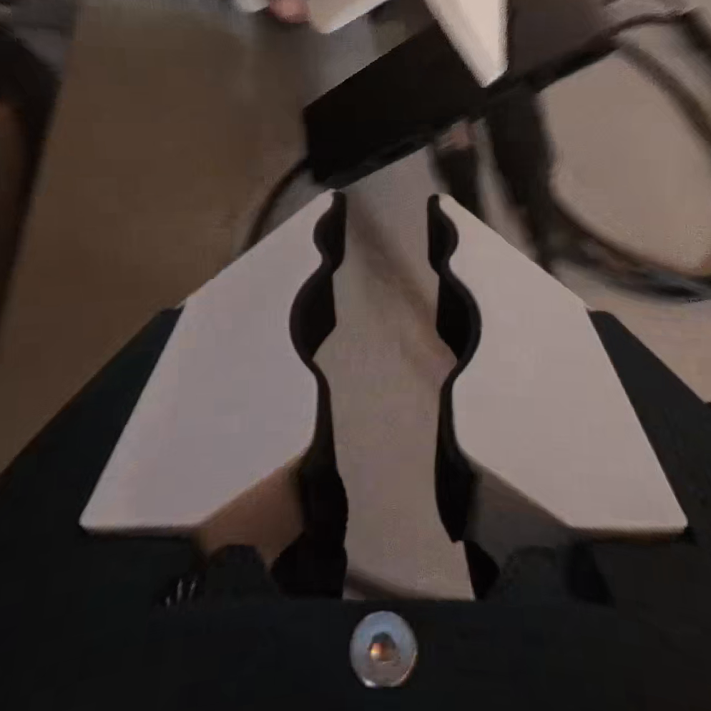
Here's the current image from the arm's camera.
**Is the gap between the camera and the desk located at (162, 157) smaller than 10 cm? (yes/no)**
no

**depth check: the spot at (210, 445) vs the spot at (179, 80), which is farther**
It's the spot at (179, 80).

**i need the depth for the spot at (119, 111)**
It's 21.7 cm away.

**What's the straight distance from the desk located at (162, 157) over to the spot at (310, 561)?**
My estimate is 15.3 cm.

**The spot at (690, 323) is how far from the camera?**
Close to 24.1 cm.

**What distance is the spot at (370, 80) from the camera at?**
Close to 17.3 cm.

